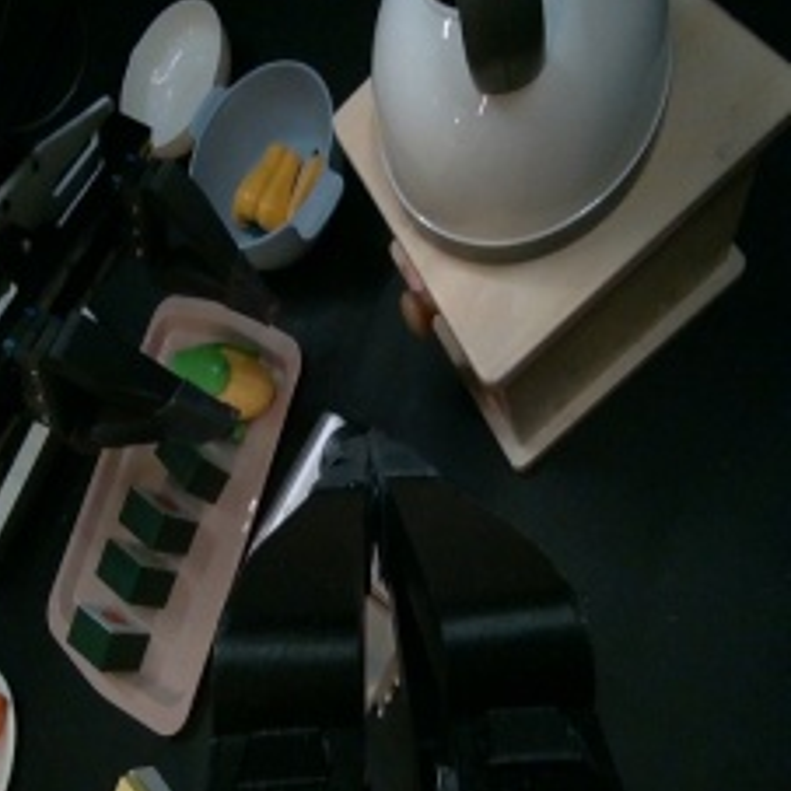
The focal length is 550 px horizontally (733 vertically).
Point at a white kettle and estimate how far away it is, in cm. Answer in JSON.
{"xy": [519, 96], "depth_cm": 18.8}
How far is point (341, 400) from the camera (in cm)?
37.6
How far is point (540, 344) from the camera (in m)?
0.220
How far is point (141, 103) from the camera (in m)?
0.522
